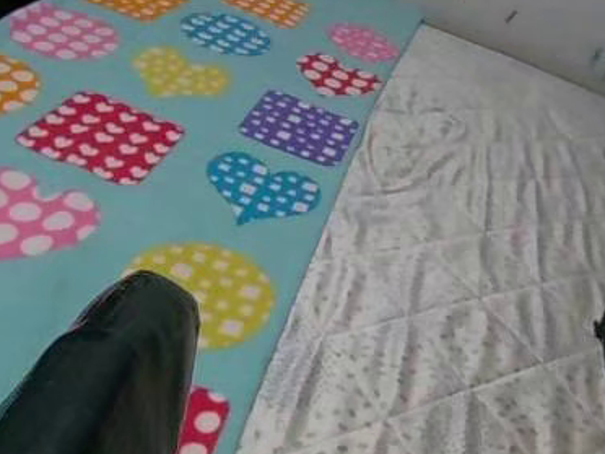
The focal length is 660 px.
the spot at (182,126) z distance from camera: 0.80 metres
the spot at (129,49) z-depth: 0.90 metres
the spot at (160,213)/the spot at (508,415) closer to camera: the spot at (508,415)
farther from camera (the spot at (241,158) vs the spot at (218,409)): the spot at (241,158)
viewer distance to the spot at (69,355): 0.07 metres
